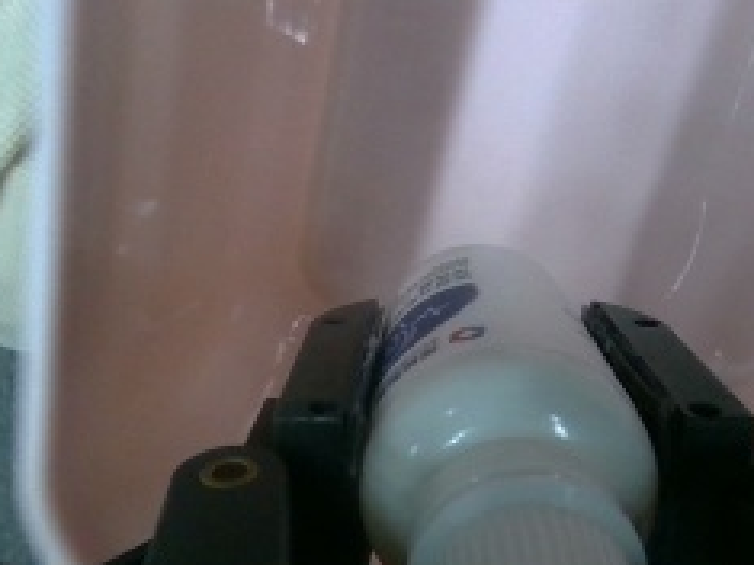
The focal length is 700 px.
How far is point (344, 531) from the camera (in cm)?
7.9
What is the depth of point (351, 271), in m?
0.201
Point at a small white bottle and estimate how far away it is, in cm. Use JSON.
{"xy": [511, 454], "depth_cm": 6.9}
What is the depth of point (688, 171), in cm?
18.5
